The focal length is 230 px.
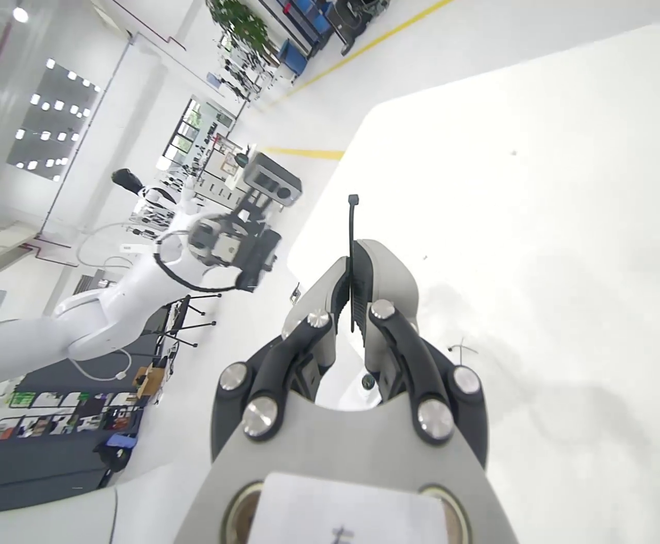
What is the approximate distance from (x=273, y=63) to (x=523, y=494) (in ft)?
20.781

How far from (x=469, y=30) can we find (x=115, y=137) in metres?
7.444

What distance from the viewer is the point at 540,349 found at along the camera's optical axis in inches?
9.86

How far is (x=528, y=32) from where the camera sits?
126.2cm

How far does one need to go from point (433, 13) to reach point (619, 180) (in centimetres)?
271.7

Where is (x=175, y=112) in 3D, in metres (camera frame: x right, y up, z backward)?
(-4.534, 3.673, -5.958)

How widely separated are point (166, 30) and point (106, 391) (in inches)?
295.98

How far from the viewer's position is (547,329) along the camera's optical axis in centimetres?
25.2

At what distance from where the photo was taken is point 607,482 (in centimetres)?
18.9

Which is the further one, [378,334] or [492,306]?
[492,306]

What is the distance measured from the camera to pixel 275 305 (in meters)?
2.120

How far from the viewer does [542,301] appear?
26.4 centimetres

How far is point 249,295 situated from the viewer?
259.5 cm

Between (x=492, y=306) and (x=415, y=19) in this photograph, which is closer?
(x=492, y=306)

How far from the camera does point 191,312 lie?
11.429ft

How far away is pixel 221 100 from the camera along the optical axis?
6020 mm

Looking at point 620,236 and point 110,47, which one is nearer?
point 620,236

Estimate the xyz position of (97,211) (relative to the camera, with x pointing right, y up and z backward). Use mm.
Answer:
(-5902, 989, -5378)

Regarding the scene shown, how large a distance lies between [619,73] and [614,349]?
34.2cm

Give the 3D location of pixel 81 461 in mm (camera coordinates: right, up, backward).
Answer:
(-3893, -3009, -3273)

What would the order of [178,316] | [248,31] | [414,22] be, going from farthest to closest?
1. [248,31]
2. [178,316]
3. [414,22]

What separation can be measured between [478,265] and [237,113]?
7728mm

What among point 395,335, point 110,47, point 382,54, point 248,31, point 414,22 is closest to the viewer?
point 395,335
